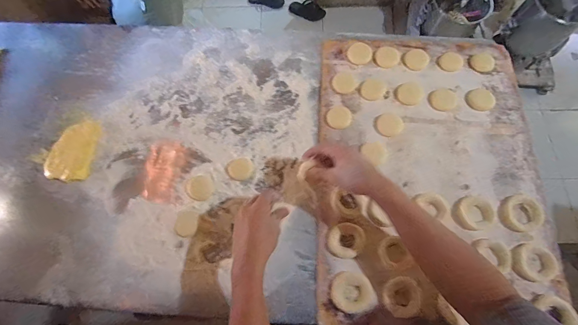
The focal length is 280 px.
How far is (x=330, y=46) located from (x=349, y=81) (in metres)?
0.103

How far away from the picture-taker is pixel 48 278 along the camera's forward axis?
21.08 inches

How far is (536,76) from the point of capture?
1648mm

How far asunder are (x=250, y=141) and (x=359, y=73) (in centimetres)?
29.4

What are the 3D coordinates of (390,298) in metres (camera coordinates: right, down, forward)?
(0.174, 0.234, 0.490)

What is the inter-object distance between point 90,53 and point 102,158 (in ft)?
0.941

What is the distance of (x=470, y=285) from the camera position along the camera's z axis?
386 mm

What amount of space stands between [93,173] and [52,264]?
18.3 centimetres

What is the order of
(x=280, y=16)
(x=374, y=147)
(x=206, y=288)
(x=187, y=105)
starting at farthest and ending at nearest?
1. (x=280, y=16)
2. (x=187, y=105)
3. (x=374, y=147)
4. (x=206, y=288)

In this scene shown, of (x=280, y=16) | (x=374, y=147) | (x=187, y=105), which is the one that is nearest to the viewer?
(x=374, y=147)

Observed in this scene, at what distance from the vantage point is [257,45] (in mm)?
680

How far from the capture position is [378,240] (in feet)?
1.718

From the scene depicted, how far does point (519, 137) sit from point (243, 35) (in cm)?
65.1

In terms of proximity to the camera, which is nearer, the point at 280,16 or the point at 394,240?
the point at 394,240

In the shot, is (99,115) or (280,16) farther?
(280,16)

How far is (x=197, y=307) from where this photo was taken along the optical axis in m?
0.512

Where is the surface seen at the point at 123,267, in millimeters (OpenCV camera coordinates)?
(-311, 197, 536)

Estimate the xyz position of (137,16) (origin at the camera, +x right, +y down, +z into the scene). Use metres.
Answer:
(-0.502, -0.482, 0.943)

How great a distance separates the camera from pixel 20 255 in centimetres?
55.1

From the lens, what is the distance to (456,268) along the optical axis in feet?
1.307

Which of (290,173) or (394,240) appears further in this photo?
(290,173)

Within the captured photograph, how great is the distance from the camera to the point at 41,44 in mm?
701

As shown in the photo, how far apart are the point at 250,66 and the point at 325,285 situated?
497mm
